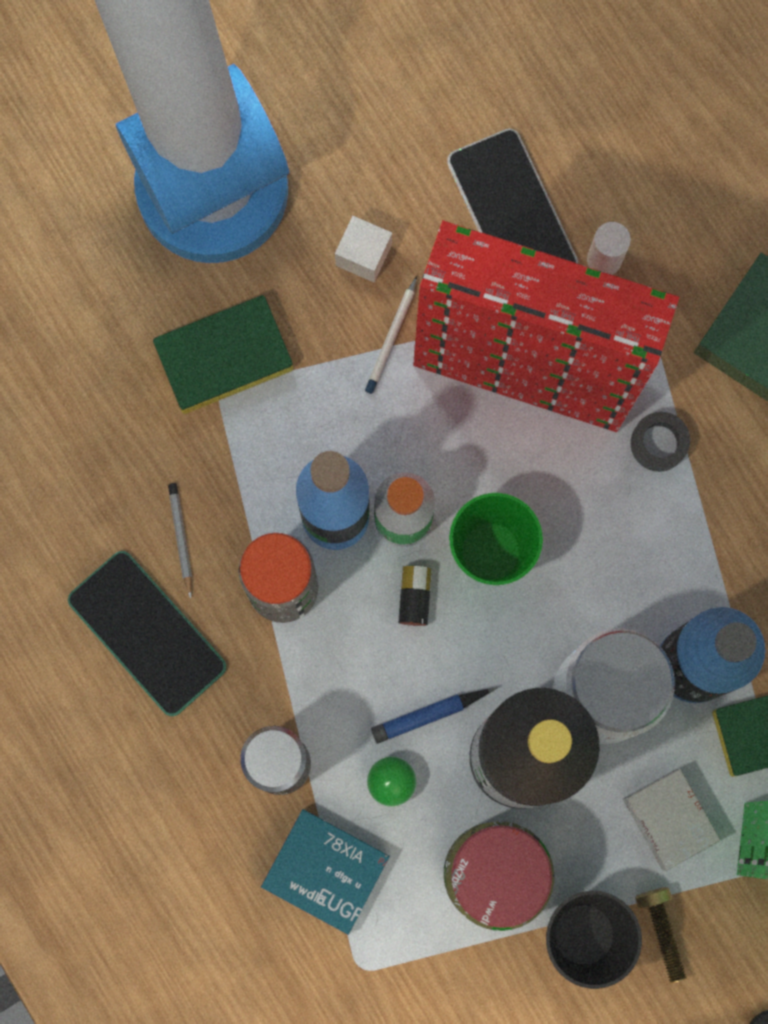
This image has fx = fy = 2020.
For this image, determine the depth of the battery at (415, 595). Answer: 175 cm
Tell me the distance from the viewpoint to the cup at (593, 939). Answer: 173 cm
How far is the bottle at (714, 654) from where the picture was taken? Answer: 159 cm
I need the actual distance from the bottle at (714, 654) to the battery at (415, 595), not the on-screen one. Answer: 29 cm
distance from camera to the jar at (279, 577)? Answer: 164 cm
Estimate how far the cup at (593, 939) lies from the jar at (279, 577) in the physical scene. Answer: 42 cm
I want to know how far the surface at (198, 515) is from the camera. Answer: 179 cm
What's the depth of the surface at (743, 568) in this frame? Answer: 178 cm
